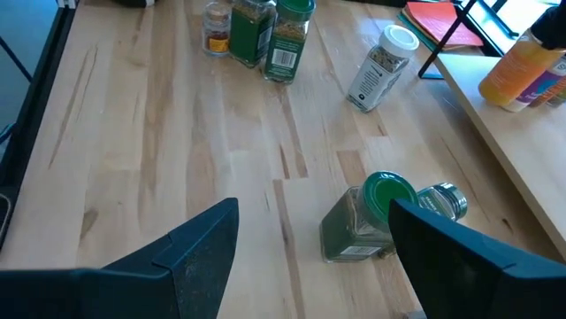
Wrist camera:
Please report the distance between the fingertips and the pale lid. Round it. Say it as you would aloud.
Thirty centimetres
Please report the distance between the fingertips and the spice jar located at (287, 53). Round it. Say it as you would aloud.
Twenty-nine centimetres
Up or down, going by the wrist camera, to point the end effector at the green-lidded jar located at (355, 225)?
Down
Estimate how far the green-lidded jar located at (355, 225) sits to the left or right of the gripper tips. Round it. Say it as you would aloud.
Four centimetres right
